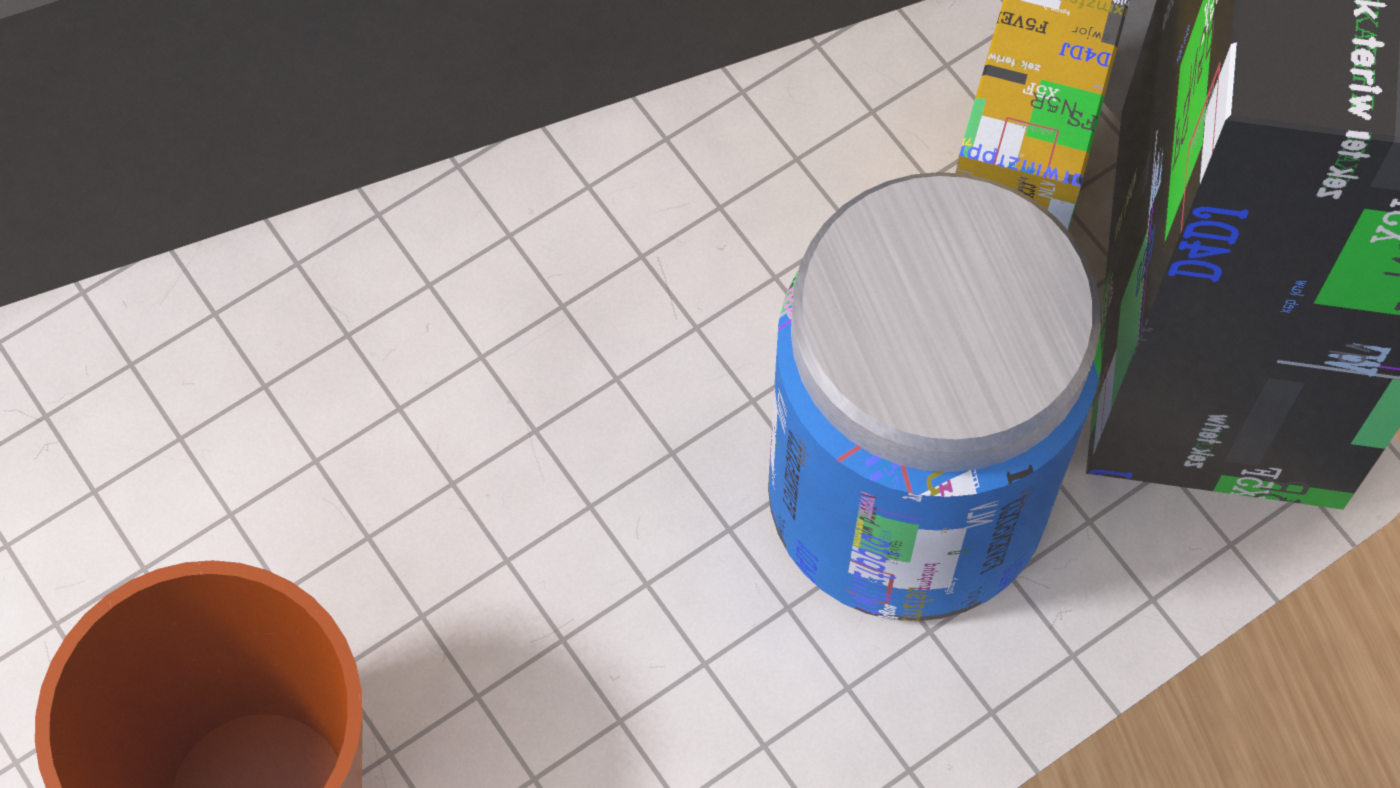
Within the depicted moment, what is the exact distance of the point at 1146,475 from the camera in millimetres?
605

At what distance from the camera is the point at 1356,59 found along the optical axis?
44.9cm

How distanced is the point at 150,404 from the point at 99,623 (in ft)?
0.366

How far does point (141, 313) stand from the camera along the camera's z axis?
62.8 cm

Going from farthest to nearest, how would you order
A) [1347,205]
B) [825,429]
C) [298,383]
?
[298,383] → [825,429] → [1347,205]

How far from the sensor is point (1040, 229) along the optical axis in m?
0.513

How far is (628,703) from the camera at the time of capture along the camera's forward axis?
0.588m

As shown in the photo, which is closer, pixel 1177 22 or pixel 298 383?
pixel 1177 22

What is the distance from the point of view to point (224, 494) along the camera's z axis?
609 millimetres

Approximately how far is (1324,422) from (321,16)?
245 mm

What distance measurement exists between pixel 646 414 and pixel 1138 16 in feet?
0.571

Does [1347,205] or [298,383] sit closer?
[1347,205]

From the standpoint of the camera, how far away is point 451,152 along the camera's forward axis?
643 millimetres

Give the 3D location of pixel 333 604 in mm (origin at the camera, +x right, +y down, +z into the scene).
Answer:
(-88, 51, 598)

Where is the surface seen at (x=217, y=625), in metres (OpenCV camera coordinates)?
(-0.105, 0.050, 0.541)

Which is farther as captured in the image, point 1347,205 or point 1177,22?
point 1177,22

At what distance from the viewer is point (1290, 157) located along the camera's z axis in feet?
1.490

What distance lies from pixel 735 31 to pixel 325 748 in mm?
210

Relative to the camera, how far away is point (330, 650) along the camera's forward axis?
1.703 ft

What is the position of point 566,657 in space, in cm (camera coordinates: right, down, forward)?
(-3.2, 6.3, 59.3)

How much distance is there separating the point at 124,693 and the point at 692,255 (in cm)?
18.5

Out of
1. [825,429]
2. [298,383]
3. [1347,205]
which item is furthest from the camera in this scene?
[298,383]

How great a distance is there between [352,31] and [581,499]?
126 mm
